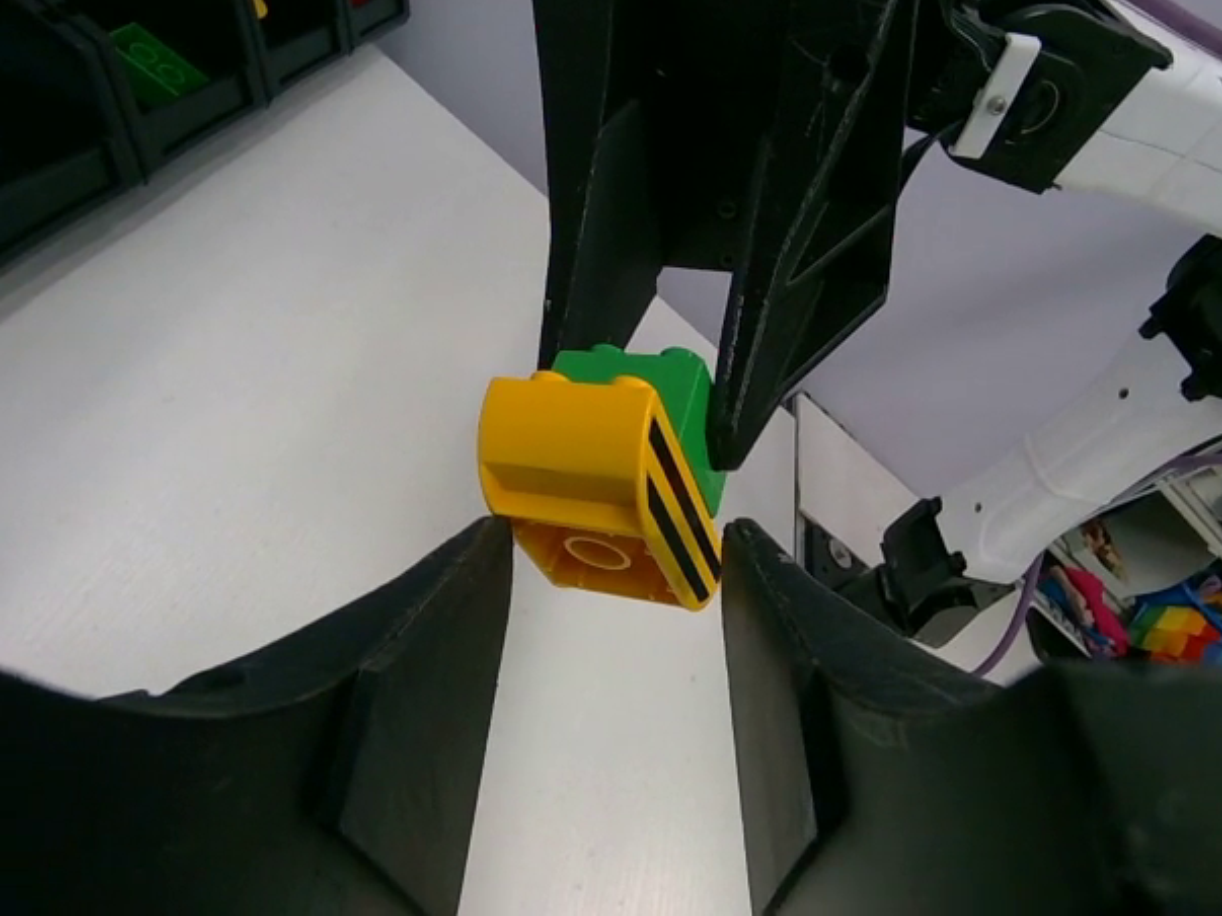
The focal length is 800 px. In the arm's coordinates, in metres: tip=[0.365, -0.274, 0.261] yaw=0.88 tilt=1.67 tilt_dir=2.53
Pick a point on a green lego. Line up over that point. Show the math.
Green lego: at (677, 373)
Where the gripper would land: (611, 531)
Offset right in the picture ≈ -0.004 m
Offset up in the picture ≈ 0.022 m
Picture right, in the arm's axes = (cos(yaw), sin(yaw)) = (cos(0.88), sin(0.88)) = (0.637, 0.771)
Picture up, in the arm's axes = (-sin(yaw), cos(yaw)) = (-0.771, 0.637)
Move = offset right × picture right + offset up × picture up = -0.004 × (0.637, 0.771) + 0.022 × (-0.771, 0.637) = (-0.020, 0.011) m
New position = tip + move = (0.365, -0.274) + (-0.020, 0.011) = (0.345, -0.263) m
Length of the move = √((-0.020)² + 0.011²) = 0.023 m
Lined up before moving (within 0.02 m)? 0.023 ≥ 0.02, so no
